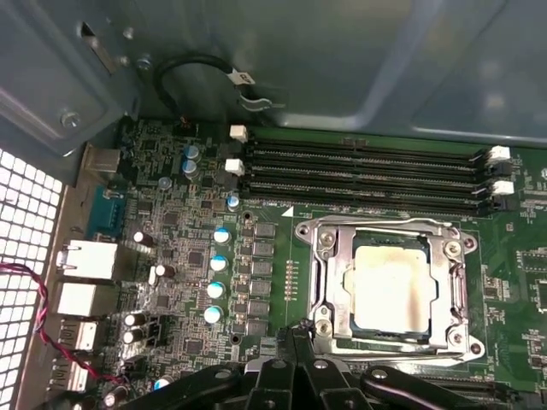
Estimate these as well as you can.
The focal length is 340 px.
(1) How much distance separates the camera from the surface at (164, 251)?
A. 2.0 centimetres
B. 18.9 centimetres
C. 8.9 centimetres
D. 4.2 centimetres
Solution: B.
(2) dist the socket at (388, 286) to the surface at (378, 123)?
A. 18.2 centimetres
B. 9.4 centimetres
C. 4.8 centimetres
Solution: B.
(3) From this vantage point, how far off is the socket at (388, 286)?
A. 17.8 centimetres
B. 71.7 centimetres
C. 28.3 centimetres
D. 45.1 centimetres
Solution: A.
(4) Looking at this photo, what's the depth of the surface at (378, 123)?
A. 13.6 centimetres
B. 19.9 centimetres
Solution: B.
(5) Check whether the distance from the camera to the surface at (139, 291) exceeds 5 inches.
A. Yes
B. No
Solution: A.
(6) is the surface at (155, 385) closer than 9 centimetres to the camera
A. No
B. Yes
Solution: A.
